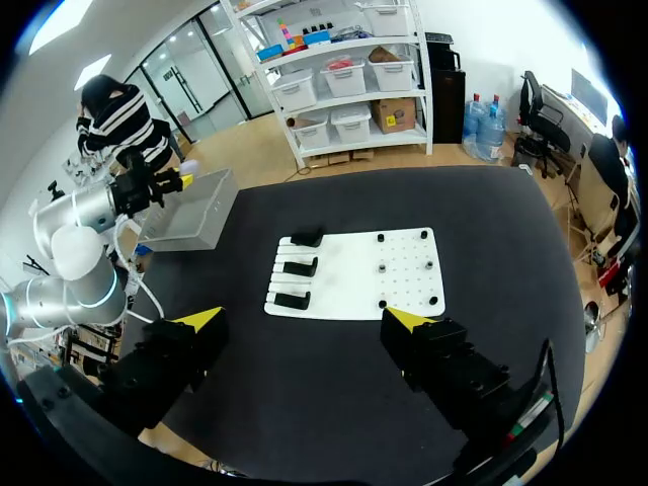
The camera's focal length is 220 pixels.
Prompt: how much behind the surface at (209,245) is the surface at (323,139)
Give it in centimetres. Number only.
Response: 113.2

Prompt: Find out if the surface at (195,124) is farther than 600cm from the camera
Reply YES or NO.
Response: NO

Prompt: Which one is more distant from the lens: the surface at (177,260) or the surface at (461,233)?
Response: surface at (177,260)

Prompt: Estimate the true distance between the surface at (461,233) and the surface at (177,260). Give it in centimetres. Number only.
Response: 67.9

Prompt: Which of these two is further from the camera: the surface at (431,332), the surface at (192,129)?
Response: surface at (192,129)

